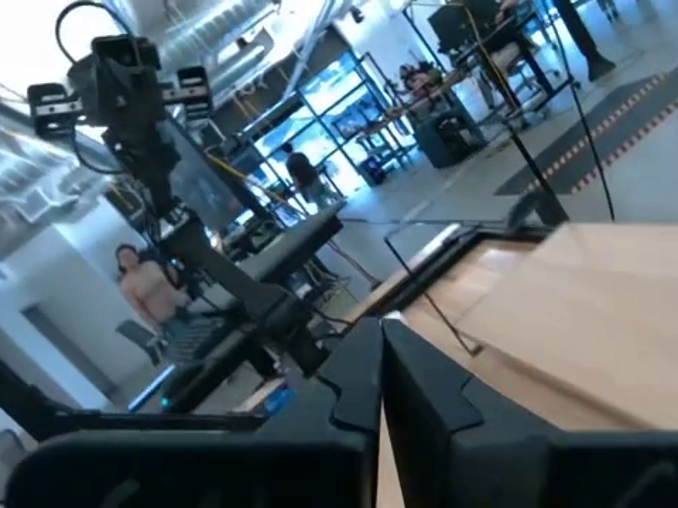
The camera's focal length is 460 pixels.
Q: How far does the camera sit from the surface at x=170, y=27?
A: That's 163.6 in.
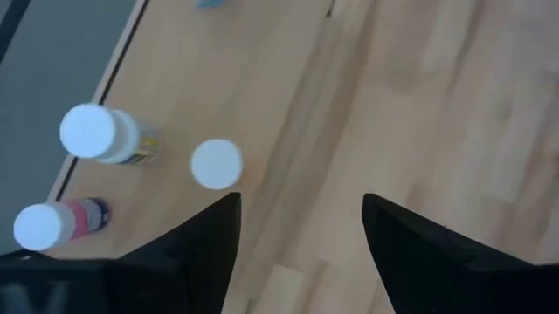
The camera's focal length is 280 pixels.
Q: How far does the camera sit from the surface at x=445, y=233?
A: That's 2.9 in.
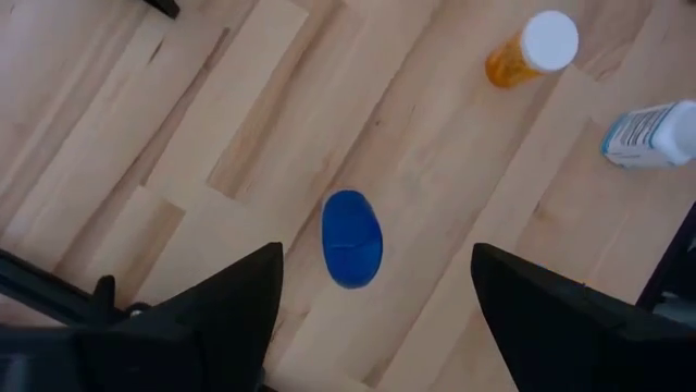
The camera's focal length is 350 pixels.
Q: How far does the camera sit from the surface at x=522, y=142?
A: That's 13.4 in.
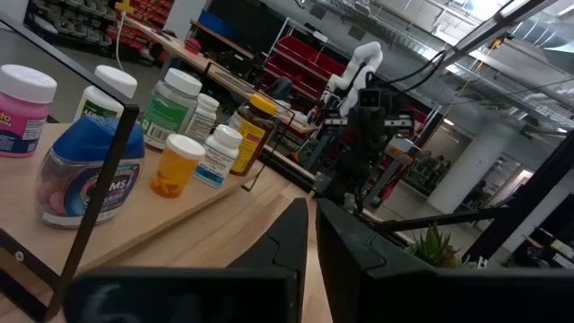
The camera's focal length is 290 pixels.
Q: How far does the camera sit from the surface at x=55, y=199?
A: That's 8.4 in.
